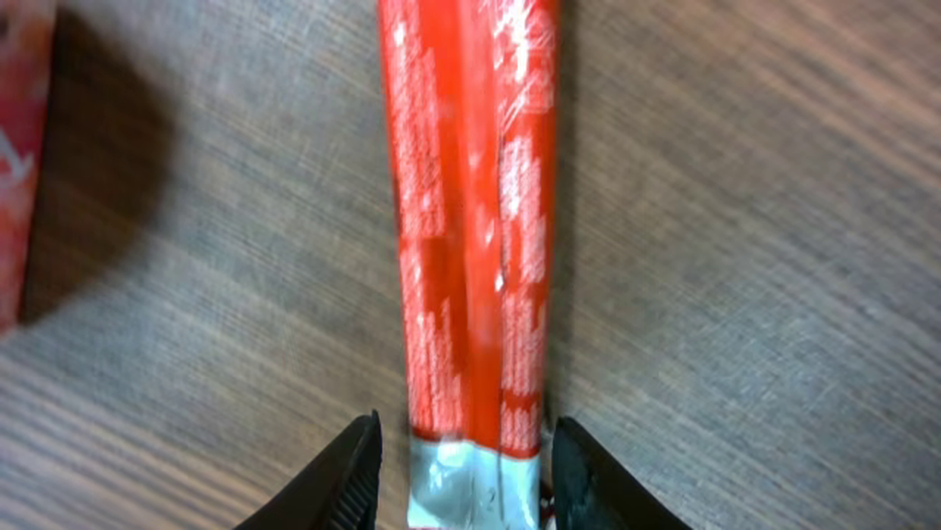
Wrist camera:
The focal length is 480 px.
Query: If I poke the left side of the red packet near 24,146, as seen in the image, does it move closer to the adjacent orange pouch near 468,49?
Result: yes
Query: Would turning the camera left swing it away from or toward the red packet near 24,146?
Result: toward
